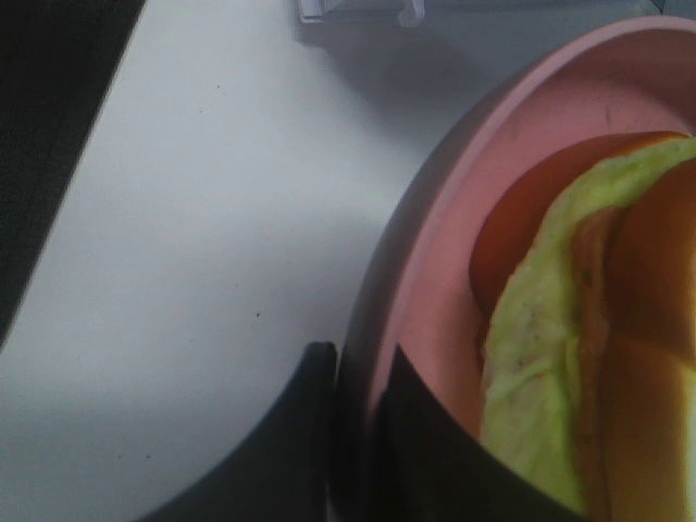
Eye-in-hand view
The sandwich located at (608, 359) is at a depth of eleven centimetres.
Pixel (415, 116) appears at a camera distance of thirty-three centimetres.
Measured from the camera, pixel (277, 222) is twenty-eight centimetres away.
